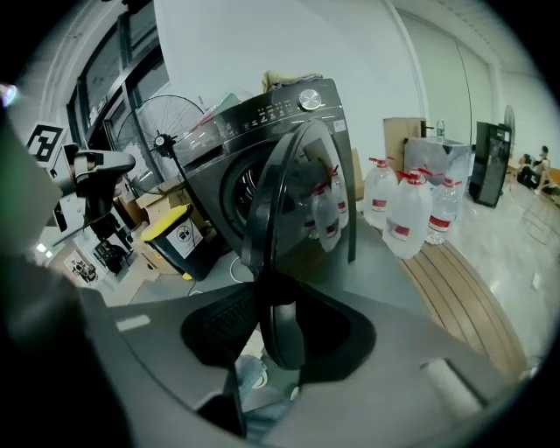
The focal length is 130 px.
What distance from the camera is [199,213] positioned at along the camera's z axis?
1.54 metres

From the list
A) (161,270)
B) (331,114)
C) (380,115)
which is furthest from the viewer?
(161,270)

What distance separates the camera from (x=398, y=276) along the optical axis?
52.1 cm

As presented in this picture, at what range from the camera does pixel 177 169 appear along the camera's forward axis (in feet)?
4.33

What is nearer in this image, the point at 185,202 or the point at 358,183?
the point at 358,183

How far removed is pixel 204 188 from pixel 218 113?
0.26 meters

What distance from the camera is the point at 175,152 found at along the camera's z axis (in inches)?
14.76

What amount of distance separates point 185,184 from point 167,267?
2.943 feet

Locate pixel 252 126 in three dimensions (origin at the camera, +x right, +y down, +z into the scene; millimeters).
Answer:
(-83, -272, 336)

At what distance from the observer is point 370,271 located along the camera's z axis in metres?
0.61

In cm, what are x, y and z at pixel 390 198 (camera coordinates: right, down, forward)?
(63.0, -12.3, 62.7)

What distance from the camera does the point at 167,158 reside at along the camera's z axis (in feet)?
4.09

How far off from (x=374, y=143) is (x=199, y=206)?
6.558 feet

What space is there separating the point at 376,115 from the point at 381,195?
2.525ft

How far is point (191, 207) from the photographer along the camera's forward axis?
0.87 meters

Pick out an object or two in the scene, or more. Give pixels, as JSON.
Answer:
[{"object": "door", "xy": [293, 202]}]

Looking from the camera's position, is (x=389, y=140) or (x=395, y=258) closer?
(x=395, y=258)

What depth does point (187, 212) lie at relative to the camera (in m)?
0.84
